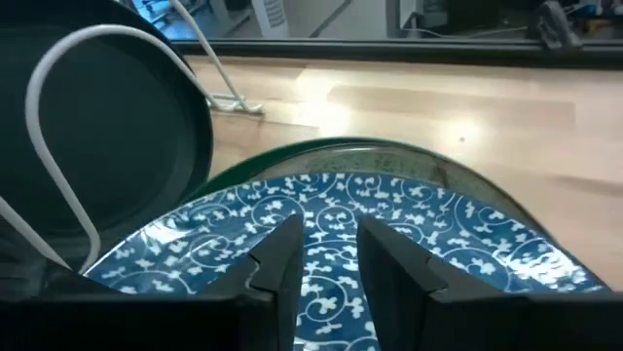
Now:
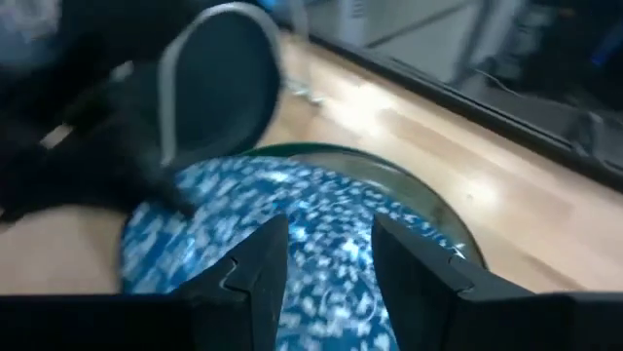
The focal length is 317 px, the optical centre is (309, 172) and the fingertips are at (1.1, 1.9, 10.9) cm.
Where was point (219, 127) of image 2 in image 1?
[152, 181]
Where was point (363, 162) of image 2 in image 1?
[332, 153]
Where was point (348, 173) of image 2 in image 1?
[322, 169]
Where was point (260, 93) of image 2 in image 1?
[185, 123]
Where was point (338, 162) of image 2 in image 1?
[302, 163]
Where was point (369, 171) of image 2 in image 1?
[342, 159]
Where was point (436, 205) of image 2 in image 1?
[434, 166]
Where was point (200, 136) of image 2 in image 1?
[126, 206]
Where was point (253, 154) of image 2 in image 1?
[203, 193]
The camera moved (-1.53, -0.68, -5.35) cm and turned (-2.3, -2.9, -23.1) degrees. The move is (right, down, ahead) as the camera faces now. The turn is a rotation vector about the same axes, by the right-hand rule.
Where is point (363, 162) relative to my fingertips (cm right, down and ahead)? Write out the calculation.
Match in image 1: (332, 153)
Lens distortion: small
Corrected for the turn = (332, 153) rotated by (2.3, 2.9, 23.1) degrees = (356, 154)
Parallax in y = 154 − 162 = -8 px, too small to triangulate
Estimated depth ≈ 28.8 cm
Right of the camera = (x − centre x) × depth / focal length = (363 − 309) × 28.8 / 317 = 4.9 cm
Down from the camera = (y − centre y) × depth / focal length = (162 − 172) × 28.8 / 317 = -0.9 cm
From the fingertips = (right, down, depth) − fingertips = (4.9, -0.9, 28.8) − (1.1, 1.9, 10.9) = (3.8, -2.8, 17.9) cm
Would closing now pinch that exact spot? no
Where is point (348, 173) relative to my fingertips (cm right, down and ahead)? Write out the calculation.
Match in image 1: (322, 169)
Lens distortion: small
Corrected for the turn = (322, 169) rotated by (2.3, 2.9, 23.1) degrees = (340, 165)
Parallax in x = 340 − 348 = -8 px, too small to triangulate
Estimated depth ≈ 28.1 cm
Right of the camera = (x − centre x) × depth / focal length = (348 − 309) × 28.1 / 317 = 3.5 cm
Down from the camera = (y − centre y) × depth / focal length = (173 − 172) × 28.1 / 317 = 0.1 cm
From the fingertips = (right, down, depth) − fingertips = (3.5, 0.1, 28.1) − (1.1, 1.9, 10.9) = (2.4, -1.8, 17.2) cm
Would closing now pinch that exact spot? no
